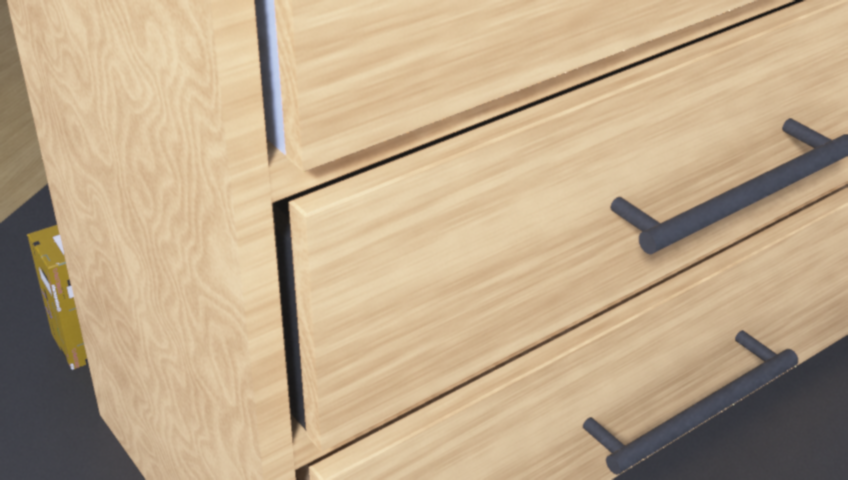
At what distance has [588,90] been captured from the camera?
0.502m

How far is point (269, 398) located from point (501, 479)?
17.1cm

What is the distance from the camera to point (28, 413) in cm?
74.3

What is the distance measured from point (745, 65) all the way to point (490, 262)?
0.159m

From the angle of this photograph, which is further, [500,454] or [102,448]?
[102,448]

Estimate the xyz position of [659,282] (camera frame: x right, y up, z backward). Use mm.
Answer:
(166, -30, -825)

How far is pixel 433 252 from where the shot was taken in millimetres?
481

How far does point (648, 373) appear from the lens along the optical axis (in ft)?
2.112

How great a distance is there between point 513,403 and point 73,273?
26.6 centimetres

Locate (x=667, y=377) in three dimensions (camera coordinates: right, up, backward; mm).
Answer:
(137, -78, -660)

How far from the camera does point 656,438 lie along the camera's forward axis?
61.5 centimetres

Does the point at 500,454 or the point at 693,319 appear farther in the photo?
the point at 693,319

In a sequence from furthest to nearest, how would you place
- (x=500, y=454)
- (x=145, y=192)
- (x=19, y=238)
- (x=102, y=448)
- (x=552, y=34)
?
(x=19, y=238) → (x=102, y=448) → (x=500, y=454) → (x=145, y=192) → (x=552, y=34)

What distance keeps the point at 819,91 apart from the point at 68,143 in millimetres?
381

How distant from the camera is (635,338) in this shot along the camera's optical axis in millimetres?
616

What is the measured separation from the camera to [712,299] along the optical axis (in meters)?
0.646

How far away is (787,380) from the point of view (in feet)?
2.536

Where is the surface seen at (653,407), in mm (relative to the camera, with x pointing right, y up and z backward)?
(131, -96, -668)

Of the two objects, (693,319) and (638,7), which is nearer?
(638,7)

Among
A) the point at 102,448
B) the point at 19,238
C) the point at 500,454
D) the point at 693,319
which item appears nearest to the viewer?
the point at 500,454

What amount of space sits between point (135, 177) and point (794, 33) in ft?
1.038

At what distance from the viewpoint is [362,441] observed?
1.751 ft

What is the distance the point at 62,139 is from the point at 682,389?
370 mm
